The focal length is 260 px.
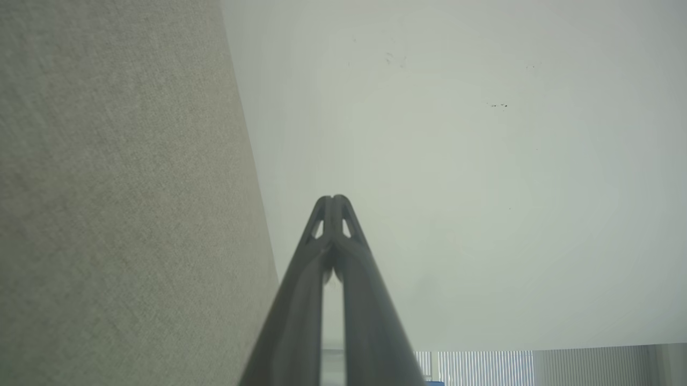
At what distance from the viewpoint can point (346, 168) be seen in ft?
2.179

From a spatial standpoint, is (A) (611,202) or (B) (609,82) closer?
(B) (609,82)

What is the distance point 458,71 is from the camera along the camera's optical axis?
0.533 m

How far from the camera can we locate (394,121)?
1.953 ft

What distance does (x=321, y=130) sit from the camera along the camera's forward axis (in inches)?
24.00

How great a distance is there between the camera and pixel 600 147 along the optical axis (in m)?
0.569

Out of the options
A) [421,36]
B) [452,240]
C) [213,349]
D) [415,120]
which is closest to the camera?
[213,349]

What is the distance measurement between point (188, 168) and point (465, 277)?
82.2 centimetres

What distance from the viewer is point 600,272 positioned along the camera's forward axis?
751mm

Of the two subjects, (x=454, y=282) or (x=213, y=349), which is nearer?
(x=213, y=349)

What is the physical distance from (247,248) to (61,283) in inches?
8.99

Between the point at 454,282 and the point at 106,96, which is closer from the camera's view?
the point at 106,96

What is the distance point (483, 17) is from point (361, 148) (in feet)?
1.149

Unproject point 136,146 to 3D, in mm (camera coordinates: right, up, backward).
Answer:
(-133, 25, -165)

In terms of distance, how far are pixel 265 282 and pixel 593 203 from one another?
2.652 ft

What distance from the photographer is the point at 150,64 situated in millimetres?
174

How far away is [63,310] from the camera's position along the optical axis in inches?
4.90

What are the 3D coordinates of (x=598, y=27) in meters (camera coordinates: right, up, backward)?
(0.489, 0.303, -0.469)

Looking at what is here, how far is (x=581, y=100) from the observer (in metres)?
0.526

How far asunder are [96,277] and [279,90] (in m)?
0.491

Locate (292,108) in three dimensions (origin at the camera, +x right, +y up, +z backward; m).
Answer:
(-0.112, 0.171, -0.582)

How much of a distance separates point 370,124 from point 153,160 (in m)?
0.479

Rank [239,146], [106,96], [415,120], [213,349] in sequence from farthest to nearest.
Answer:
[415,120] > [239,146] > [213,349] > [106,96]
